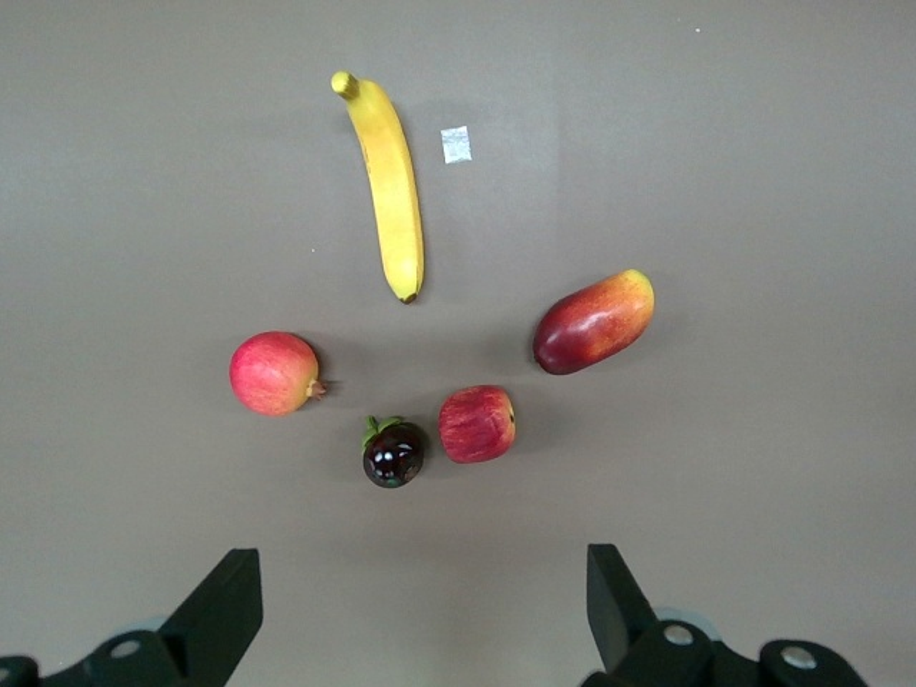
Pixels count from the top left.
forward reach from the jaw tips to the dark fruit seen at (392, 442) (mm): 350
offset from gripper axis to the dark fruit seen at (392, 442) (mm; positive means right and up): (-55, -56)
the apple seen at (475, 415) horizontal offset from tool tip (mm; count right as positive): 22
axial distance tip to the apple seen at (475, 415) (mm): 330
